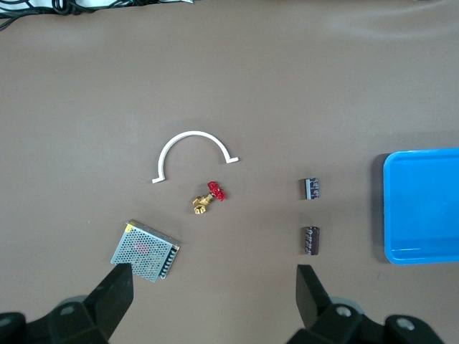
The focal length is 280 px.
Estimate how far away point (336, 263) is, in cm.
67.0
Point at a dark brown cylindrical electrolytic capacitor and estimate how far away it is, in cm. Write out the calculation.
Location: (311, 245)
Edges: (311, 226), (311, 254)
Apparent span = 254 - 226 = 28 px
Actual span ≈ 6.5 cm
Distance = focal length * actual span / apparent span = 280 * 6.5 / 28 = 65.0 cm
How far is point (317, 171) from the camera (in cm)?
65.5
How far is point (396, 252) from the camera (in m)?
0.66
